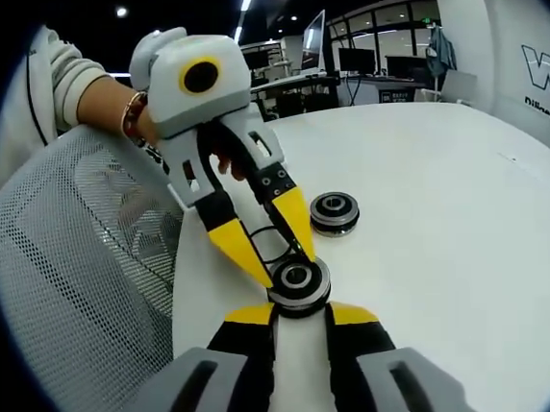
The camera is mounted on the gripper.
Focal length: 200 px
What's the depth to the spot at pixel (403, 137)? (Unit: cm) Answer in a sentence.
From where the picture was taken, the spot at pixel (403, 137) is about 30.8 cm away.
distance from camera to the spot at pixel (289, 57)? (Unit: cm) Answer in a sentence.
The camera sees the spot at pixel (289, 57) at a depth of 417.1 cm.
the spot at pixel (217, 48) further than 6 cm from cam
yes
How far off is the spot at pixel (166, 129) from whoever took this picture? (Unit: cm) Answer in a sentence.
The z-distance from the camera to the spot at pixel (166, 129) is 12.3 cm.
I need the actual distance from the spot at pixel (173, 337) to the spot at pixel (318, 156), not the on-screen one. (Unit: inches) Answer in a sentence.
A straight line from the spot at pixel (173, 337) to the spot at pixel (318, 156) would be 11.5 in long.
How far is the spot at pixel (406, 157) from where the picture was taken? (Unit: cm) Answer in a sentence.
Along the camera's viewing axis, the spot at pixel (406, 157) is 25.0 cm out.
